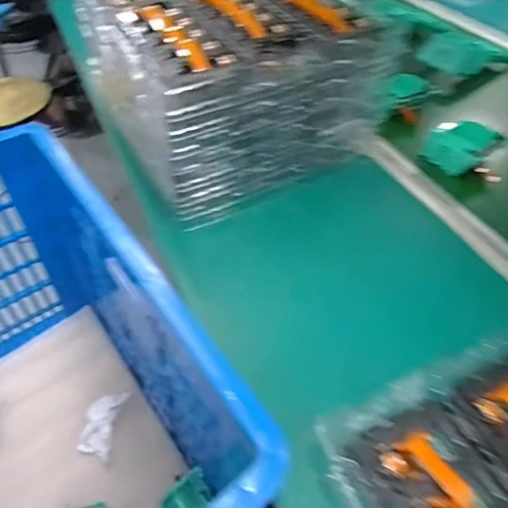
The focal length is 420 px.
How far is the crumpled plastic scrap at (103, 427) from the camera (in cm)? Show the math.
Edge pixels: (125, 392), (102, 461)
True size ≈ 10.8 cm
Size in pixels = sqrt((125 - 102)^2 + (461 - 392)^2) = 73 px
Distance = focal length * true size / size in pixels = 420 * 10.8 / 73 = 62.1 cm
